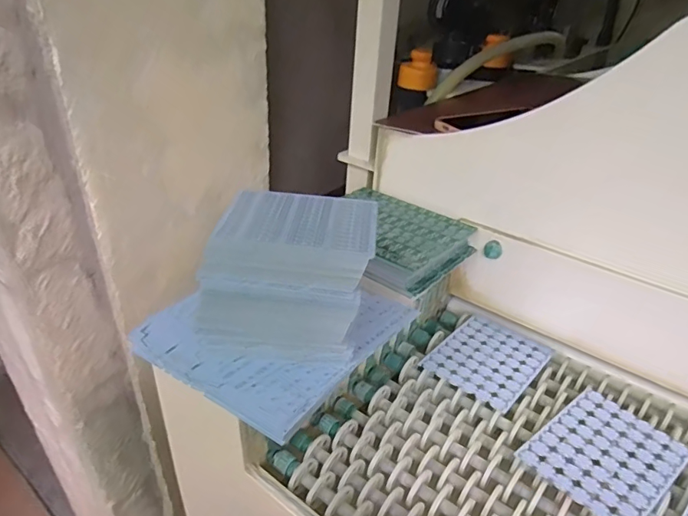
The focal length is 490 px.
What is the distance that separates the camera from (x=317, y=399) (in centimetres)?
40.4

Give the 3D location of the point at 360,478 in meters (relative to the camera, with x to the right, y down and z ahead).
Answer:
(0.016, 0.228, 0.486)

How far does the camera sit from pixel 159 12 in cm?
62.0

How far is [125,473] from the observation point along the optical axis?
34.63 inches

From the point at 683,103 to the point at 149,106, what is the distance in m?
0.616

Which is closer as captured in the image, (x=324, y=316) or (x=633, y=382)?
(x=324, y=316)

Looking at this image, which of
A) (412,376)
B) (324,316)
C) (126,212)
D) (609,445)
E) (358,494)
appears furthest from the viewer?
(126,212)

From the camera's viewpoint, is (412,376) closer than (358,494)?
No

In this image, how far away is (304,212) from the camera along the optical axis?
457 millimetres

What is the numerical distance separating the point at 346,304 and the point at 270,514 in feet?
3.593

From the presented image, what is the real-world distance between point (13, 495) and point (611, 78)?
1785 mm

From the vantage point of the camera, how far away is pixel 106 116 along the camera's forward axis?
2.035ft

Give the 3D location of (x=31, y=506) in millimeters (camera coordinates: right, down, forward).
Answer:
(-952, 756, 1353)

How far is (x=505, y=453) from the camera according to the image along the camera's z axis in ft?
1.750

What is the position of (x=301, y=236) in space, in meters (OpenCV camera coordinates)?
(-0.037, -0.017, 0.415)

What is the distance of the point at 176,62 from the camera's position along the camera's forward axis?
0.666 metres

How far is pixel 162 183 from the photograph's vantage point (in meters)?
0.716

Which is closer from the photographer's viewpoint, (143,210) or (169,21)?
(169,21)

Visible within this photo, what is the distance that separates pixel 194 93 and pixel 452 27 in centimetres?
48.5

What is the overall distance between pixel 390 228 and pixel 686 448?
405mm

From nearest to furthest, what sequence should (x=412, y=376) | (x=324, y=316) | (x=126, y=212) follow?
1. (x=324, y=316)
2. (x=412, y=376)
3. (x=126, y=212)

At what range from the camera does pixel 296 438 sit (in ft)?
1.716

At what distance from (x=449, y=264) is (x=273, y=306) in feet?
0.994
